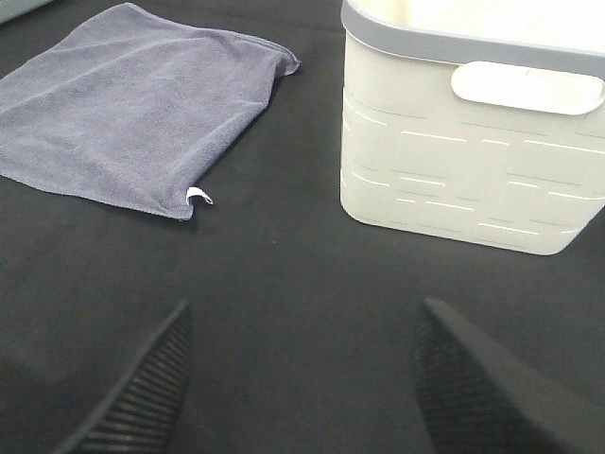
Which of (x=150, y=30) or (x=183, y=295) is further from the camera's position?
(x=150, y=30)

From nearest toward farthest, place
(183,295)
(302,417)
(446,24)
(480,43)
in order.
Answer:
1. (480,43)
2. (302,417)
3. (183,295)
4. (446,24)

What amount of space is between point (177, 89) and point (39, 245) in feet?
0.834

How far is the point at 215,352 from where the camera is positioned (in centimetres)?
37.0

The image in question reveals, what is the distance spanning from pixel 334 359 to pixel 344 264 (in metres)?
0.090

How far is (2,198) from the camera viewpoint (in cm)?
46.9

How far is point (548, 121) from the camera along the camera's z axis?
1.045ft

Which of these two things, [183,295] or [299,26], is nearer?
[183,295]

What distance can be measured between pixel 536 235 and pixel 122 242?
1.212 feet

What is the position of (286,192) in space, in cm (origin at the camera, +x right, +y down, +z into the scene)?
(-1.6, -1.9, 48.2)

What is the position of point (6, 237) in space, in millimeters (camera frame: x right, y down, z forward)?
(-272, 25, 438)

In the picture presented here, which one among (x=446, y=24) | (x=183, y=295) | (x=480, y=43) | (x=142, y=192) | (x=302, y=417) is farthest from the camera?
(x=446, y=24)

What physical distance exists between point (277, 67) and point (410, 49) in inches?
13.59

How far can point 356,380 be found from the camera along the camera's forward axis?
0.358 metres

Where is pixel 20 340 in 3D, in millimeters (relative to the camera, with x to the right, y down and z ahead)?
(-222, 101, 375)

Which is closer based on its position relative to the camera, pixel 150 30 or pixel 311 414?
pixel 311 414

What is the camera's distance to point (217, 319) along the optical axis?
0.389 m

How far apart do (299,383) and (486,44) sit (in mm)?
264

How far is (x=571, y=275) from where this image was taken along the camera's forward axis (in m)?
0.422

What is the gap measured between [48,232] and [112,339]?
0.136 metres

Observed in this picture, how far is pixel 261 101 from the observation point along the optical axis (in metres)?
0.577

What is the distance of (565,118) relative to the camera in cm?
31.4

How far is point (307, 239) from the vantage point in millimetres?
443
